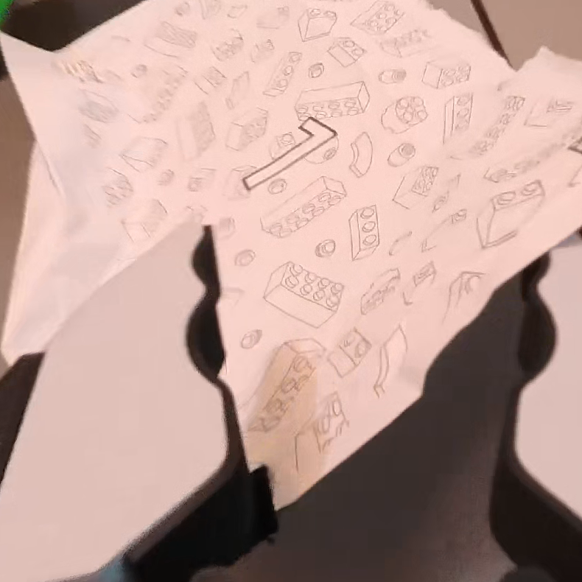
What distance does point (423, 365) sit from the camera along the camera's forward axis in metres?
0.130

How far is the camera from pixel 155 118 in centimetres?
26.5

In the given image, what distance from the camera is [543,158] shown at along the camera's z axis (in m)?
0.126

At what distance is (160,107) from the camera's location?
10.47 inches

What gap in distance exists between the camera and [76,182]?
0.830ft

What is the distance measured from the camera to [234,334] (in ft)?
0.685

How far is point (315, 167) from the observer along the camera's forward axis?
226 millimetres

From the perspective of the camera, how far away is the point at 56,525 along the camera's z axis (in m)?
0.071

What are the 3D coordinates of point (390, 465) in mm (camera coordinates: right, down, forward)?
(32, 53, 182)

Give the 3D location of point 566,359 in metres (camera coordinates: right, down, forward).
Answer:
(0.041, 0.010, 0.083)

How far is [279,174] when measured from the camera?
0.231 metres

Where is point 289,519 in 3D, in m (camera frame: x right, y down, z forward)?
(0.002, 0.069, 0.187)
